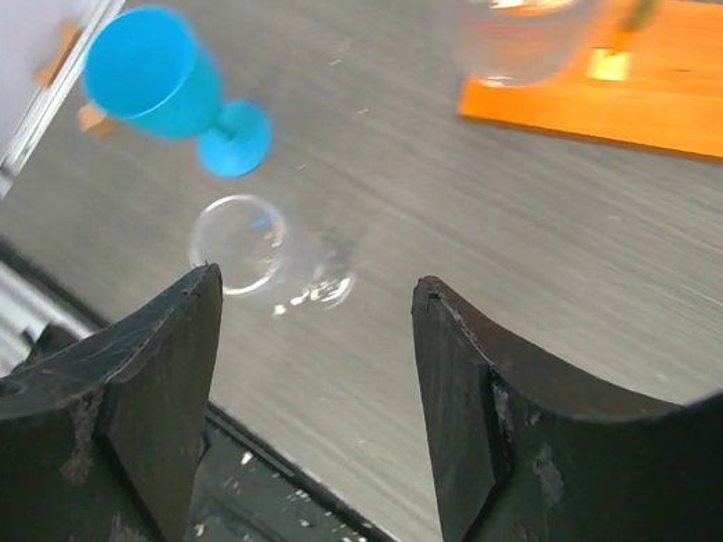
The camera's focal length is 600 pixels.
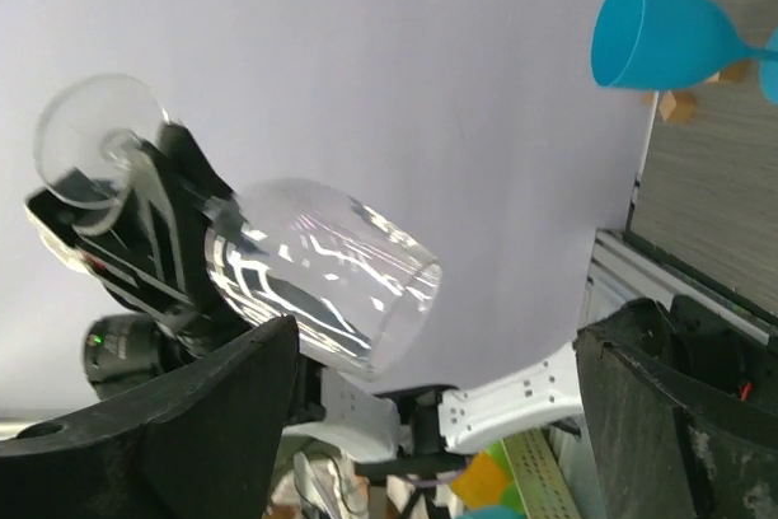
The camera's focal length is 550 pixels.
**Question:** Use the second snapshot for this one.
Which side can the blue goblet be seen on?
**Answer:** right

